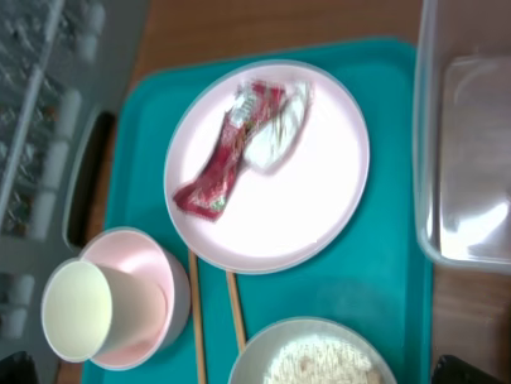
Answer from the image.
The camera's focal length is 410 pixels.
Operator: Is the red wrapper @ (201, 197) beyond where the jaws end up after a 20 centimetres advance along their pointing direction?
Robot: Yep
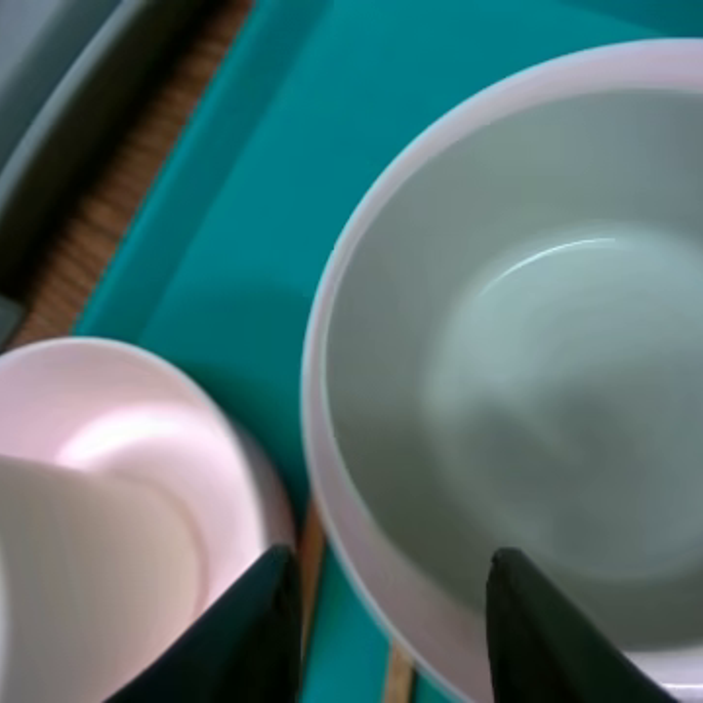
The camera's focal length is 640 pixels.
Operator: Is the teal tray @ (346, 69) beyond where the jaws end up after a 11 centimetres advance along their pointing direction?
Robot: Yep
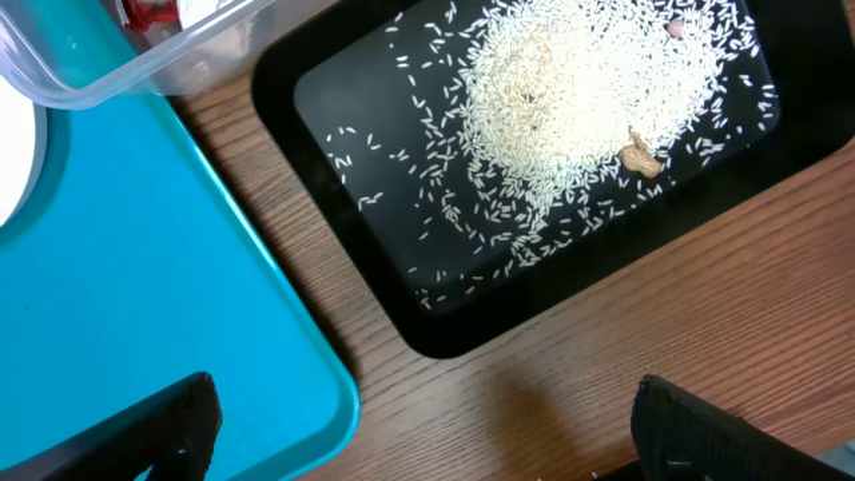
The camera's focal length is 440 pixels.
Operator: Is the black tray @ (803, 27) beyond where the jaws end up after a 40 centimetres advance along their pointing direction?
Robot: Nope
